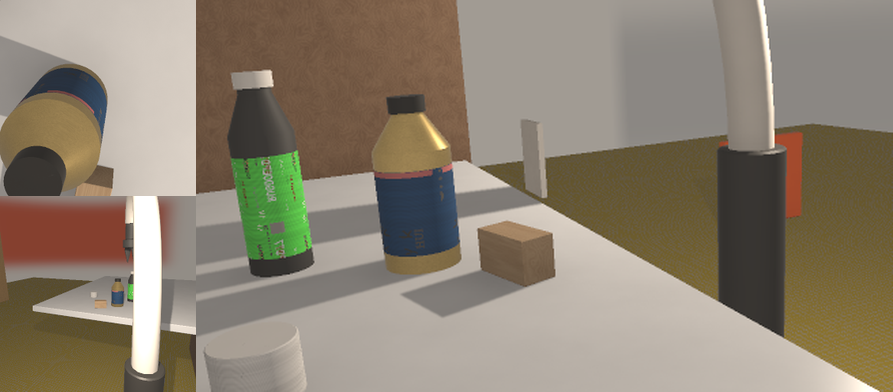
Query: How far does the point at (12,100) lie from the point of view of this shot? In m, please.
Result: 0.331 metres
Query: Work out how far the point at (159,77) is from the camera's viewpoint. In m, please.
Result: 0.315 metres
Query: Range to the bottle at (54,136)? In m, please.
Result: 0.210 metres
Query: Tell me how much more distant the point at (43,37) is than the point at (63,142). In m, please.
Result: 0.101 metres
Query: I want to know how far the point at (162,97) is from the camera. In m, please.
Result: 0.320 metres
